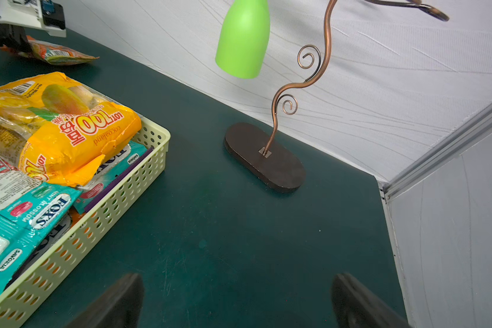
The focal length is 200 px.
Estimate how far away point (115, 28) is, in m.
0.578
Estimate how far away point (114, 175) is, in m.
0.313
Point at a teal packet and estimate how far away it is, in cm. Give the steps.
Pixel: (116, 165)
Endpoints: (74, 206), (137, 143)
Size in pixels = sqrt((137 - 74)^2 + (206 - 143)^2) = 89 px
Physical size ≈ 13.2 cm
Distance = focal length * physical size / size in pixels = 200 * 13.2 / 89 = 29.7 cm
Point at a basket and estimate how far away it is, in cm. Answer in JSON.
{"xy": [8, 312], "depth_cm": 19.8}
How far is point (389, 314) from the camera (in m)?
0.068
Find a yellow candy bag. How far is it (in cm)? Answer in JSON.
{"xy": [56, 128], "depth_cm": 24.2}
